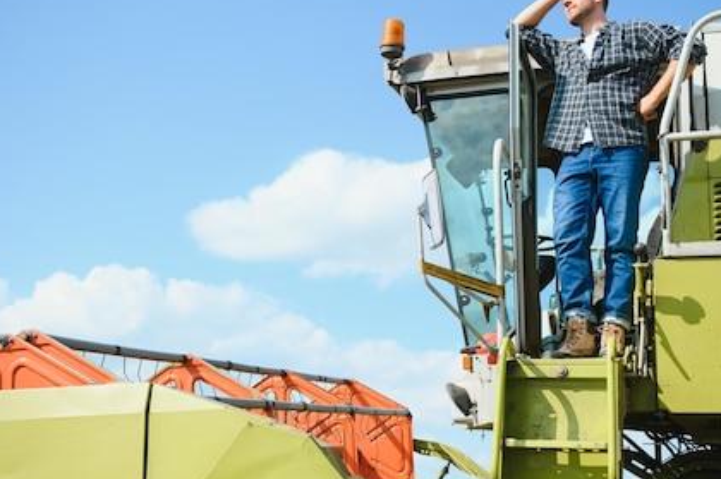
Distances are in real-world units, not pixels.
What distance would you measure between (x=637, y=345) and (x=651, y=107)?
1344 mm

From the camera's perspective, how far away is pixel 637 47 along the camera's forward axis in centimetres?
560

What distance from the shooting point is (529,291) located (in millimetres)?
5588

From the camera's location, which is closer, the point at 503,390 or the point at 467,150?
the point at 503,390

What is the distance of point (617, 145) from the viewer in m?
5.49

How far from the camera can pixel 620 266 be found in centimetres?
531

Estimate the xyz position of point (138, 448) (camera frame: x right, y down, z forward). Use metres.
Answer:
(-0.96, 0.91, 4.57)

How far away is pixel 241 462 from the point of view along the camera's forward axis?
4418 millimetres

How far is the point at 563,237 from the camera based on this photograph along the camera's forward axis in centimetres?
552

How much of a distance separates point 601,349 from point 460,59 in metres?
1.89

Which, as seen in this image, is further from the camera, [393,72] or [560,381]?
[393,72]

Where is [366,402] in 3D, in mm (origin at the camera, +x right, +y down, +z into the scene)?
(55, 1461, 9344)

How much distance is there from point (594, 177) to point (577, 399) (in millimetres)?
1450

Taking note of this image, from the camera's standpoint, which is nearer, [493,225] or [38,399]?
[38,399]

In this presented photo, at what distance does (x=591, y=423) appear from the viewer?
453 cm

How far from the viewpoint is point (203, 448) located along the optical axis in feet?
14.7

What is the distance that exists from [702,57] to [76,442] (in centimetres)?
362

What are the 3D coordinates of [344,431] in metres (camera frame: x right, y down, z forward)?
(-0.12, 1.47, 7.97)

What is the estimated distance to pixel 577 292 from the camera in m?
5.41

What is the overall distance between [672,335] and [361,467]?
4017 mm

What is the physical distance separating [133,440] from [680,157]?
3.21 m
